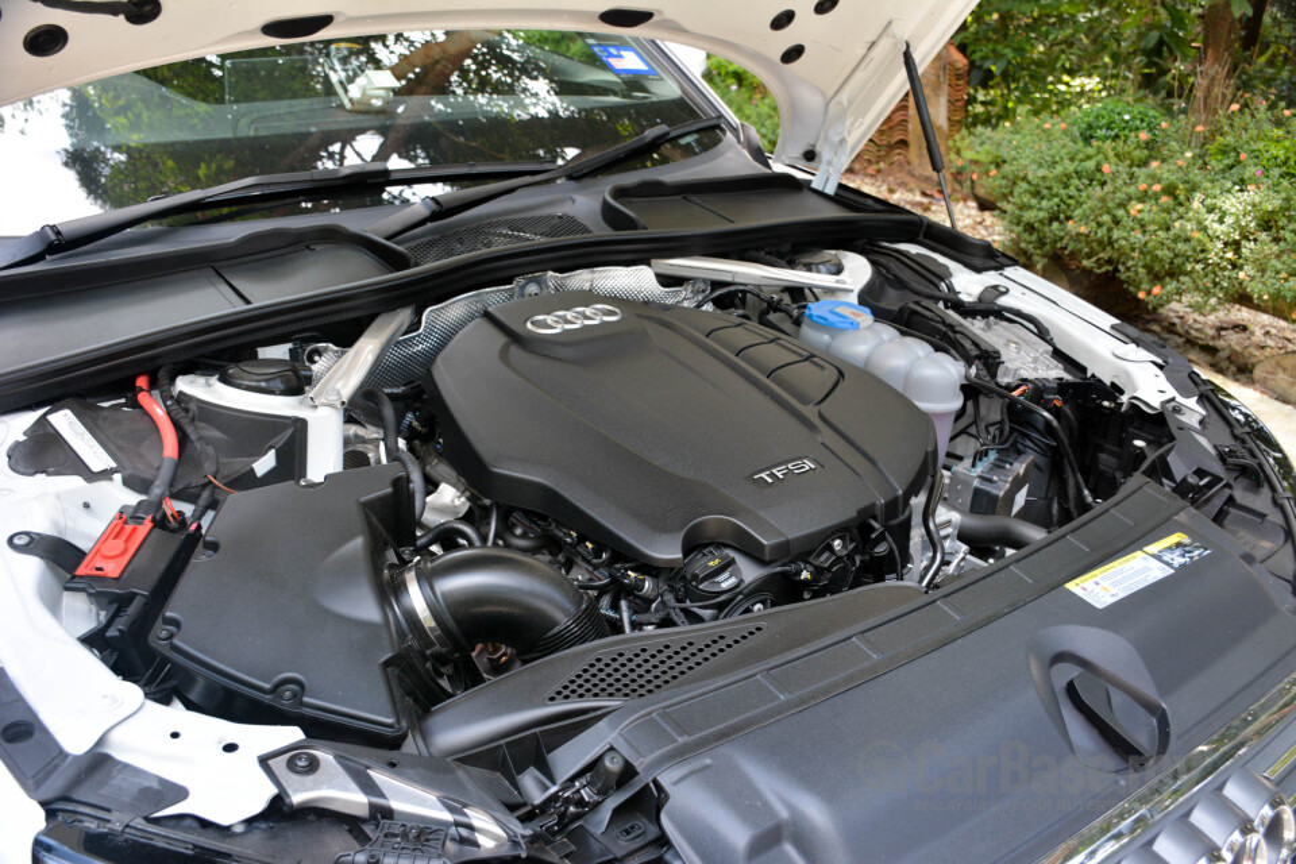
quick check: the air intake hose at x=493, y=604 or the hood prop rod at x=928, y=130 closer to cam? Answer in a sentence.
For the air intake hose at x=493, y=604 versus the hood prop rod at x=928, y=130, closer to the camera is the air intake hose.
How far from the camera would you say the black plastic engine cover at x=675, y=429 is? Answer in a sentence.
The black plastic engine cover at x=675, y=429 sits 1.64 metres from the camera.
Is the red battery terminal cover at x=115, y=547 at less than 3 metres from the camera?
Yep
